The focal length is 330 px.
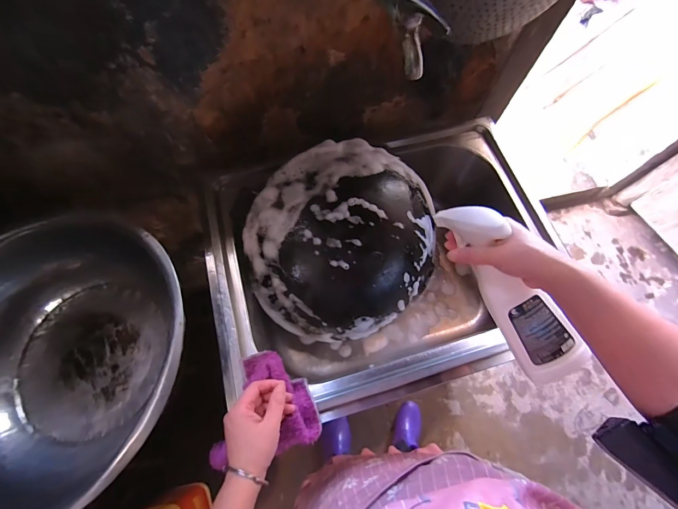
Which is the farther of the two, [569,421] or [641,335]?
[569,421]

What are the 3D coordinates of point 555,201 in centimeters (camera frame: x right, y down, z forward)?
(97.6, -24.0, 147.0)

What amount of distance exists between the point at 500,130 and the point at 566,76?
18.12 inches

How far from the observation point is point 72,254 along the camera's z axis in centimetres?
53.5

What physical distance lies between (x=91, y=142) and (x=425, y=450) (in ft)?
2.765

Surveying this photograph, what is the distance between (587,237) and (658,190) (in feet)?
0.959

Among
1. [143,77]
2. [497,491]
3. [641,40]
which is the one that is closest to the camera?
[497,491]

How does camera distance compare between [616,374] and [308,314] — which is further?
[308,314]

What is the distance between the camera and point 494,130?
7.294 feet

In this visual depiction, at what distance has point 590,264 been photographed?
1.459 metres

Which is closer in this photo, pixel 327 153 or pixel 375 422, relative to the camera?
pixel 327 153

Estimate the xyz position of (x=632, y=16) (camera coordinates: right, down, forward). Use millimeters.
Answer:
(1321, -1068, 1465)

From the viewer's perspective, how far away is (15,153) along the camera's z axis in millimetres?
509

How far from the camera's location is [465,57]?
0.581 metres

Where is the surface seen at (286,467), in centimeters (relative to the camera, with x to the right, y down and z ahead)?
(-17.5, 70.8, 108.3)

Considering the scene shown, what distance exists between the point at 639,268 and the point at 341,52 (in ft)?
5.343

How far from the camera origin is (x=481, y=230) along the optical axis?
371 mm

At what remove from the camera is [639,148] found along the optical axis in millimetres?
1296

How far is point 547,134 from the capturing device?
1.923 meters

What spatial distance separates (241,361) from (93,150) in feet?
1.409

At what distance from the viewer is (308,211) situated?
530 mm

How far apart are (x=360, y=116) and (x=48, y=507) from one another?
0.742m

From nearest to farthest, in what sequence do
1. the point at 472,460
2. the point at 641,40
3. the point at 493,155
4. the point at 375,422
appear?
the point at 472,460, the point at 493,155, the point at 375,422, the point at 641,40
